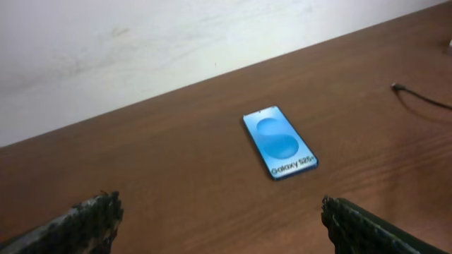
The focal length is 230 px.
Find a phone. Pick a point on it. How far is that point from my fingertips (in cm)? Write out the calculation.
Where the fingertips would meet: at (224, 208), depth ≈ 9.5 cm
Phone: at (289, 158), depth ≈ 35.9 cm
Ahead = object depth − fingertip depth = 35.9 − 9.5 = 26.4 cm
Right of the fingertips ≈ 10.0 cm
Down from the fingertips ≈ 1.5 cm
Straight-line distance = √(ahead² + right² + down²) = √(26.4² + 10.0² + 1.5²) = 28.3 cm
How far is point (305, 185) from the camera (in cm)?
32.8
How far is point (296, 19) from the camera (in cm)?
57.9
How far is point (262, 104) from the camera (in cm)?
48.4
